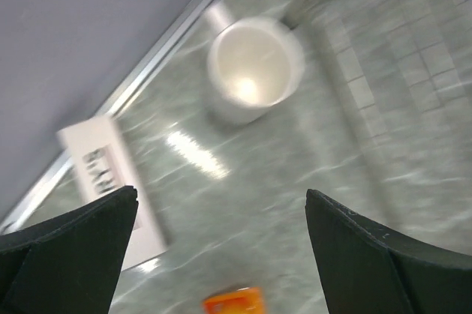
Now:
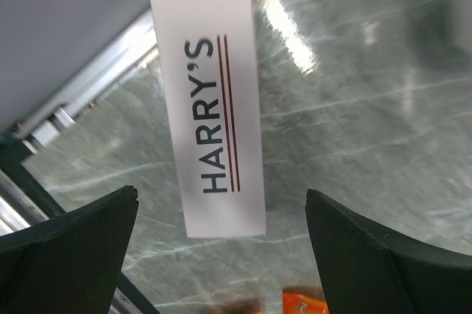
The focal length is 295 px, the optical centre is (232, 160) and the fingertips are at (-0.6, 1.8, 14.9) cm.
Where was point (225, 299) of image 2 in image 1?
out of view
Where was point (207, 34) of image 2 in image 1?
[99, 146]
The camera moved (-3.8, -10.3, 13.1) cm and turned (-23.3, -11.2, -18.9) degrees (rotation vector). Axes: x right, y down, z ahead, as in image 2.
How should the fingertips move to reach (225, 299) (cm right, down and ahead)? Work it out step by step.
In image 1: out of view, so can't triangulate
Depth ≈ 26.9 cm
Right of the camera = (x - centre x) · depth / focal length = (225 - 232) · 26.9 / 295 = -0.6 cm
Down from the camera = (y - centre y) · depth / focal length = (299 - 160) · 26.9 / 295 = 12.7 cm
From the fingertips = (right, down, depth) - fingertips = (-0.6, 12.7, 26.9) - (-0.6, 1.8, 14.9) = (0.0, 10.9, 12.0) cm
If I closed now, would that point be between the fingertips? no
